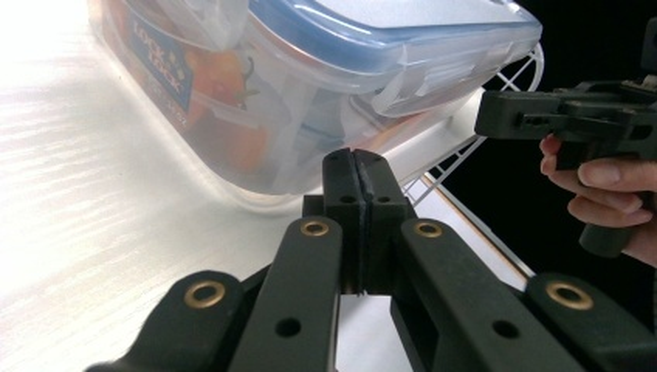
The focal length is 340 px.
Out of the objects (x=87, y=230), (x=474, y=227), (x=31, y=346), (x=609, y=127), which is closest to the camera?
(x=609, y=127)

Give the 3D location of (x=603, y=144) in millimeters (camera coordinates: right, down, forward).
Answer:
(159, -24, 193)

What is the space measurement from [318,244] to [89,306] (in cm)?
24.3

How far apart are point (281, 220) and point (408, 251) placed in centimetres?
28.5

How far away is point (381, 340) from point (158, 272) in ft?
0.70

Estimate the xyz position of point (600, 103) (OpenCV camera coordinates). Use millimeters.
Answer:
(161, -49, 198)

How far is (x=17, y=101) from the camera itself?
0.31m

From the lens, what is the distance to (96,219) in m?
0.27

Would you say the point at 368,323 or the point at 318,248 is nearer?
the point at 318,248

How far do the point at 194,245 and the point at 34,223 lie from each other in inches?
4.53

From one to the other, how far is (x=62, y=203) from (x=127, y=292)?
9.4cm

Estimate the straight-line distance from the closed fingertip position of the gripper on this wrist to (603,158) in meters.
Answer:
0.18

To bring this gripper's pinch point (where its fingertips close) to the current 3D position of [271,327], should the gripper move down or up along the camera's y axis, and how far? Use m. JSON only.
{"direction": "down", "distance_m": 0.020}

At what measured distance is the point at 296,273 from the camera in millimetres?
63

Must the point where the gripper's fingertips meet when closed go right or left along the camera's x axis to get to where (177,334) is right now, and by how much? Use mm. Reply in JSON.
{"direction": "left", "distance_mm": 33}

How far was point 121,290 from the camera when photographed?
0.25 m

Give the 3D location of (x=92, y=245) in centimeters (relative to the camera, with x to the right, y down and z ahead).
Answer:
(-18.4, 4.6, 25.9)

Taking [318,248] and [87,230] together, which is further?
[87,230]

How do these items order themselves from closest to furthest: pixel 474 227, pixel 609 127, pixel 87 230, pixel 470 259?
pixel 470 259 → pixel 609 127 → pixel 87 230 → pixel 474 227

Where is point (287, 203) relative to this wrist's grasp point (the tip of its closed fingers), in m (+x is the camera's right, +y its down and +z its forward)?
(-0.055, 0.017, 0.256)

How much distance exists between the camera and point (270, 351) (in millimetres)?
47

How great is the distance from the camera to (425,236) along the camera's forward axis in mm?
75

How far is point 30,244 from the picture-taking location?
0.24 m

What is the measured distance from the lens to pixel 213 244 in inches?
11.88

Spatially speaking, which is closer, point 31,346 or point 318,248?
point 318,248

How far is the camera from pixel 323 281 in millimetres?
61

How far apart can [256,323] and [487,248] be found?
511 millimetres
